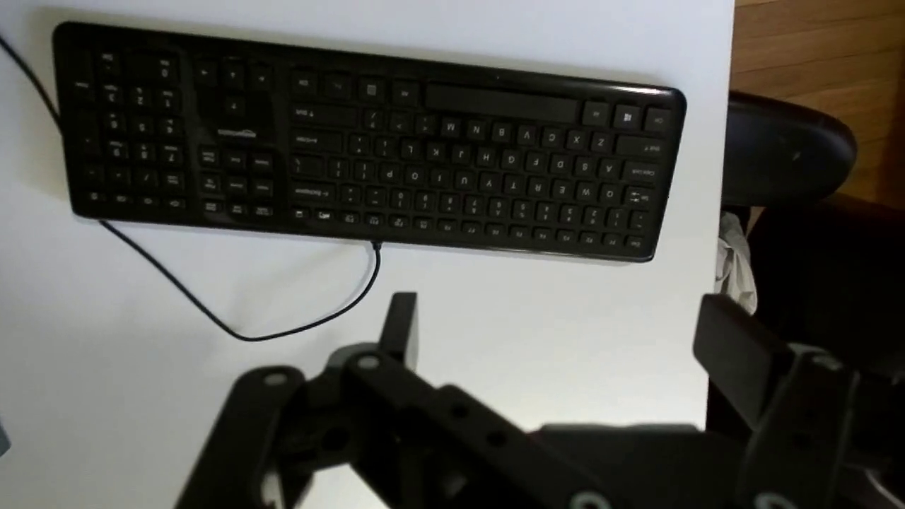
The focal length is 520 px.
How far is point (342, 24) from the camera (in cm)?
37.0
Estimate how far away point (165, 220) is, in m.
0.40
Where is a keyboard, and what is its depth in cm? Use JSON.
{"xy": [368, 142], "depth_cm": 38.2}
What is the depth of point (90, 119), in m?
0.37
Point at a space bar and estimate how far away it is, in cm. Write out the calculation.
Location: (503, 104)
Endpoints: (426, 94), (577, 112)
Size in pixels = sqrt((577 - 426)**2 + (112 - 94)**2) = 152 px
True size ~ 11.1 cm
Depth = focal length * true size / size in pixels = 520 * 11.1 / 152 = 38.0 cm
